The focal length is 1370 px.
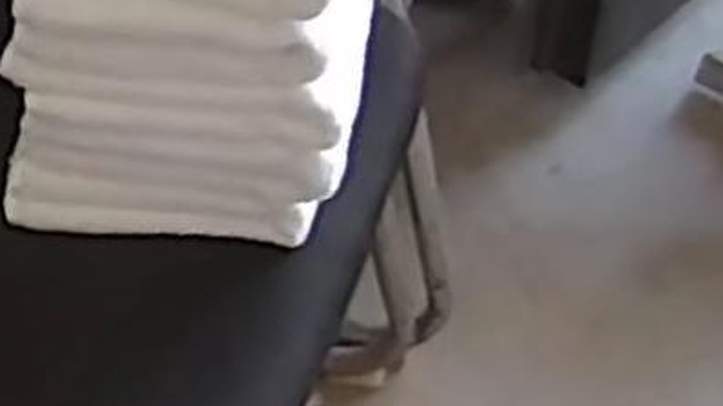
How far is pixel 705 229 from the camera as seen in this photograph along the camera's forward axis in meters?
1.398

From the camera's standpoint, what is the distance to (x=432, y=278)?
1166mm

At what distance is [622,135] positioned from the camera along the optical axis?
4.737 ft

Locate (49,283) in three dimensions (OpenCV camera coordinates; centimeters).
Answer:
(-27.8, 7.2, 122.6)

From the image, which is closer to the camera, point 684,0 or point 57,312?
point 57,312

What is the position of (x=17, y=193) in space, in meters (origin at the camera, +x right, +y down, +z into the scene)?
(-0.188, -0.006, 0.748)

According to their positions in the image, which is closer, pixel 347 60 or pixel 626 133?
pixel 347 60

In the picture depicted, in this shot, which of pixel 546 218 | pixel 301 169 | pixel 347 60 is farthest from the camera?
pixel 546 218

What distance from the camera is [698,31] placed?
1.487 metres

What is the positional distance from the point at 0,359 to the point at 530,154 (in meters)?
0.574

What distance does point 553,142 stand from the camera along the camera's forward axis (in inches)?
56.57

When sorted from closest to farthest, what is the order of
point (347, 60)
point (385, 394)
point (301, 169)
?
point (301, 169), point (347, 60), point (385, 394)

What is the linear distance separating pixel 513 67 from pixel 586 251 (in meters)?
0.221

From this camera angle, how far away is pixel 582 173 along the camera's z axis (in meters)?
1.428

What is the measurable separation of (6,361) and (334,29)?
0.550 metres

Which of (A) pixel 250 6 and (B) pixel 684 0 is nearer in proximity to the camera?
(A) pixel 250 6

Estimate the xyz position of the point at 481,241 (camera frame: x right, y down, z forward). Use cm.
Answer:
(12.2, 4.0, 140.0)

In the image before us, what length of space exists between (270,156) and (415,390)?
0.539 meters

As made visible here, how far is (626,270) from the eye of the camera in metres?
1.371

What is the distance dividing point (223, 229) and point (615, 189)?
29.87 inches

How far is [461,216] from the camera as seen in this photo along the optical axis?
4.681 ft

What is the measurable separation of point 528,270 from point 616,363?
0.129 m

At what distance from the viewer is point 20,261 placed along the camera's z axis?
3.974ft
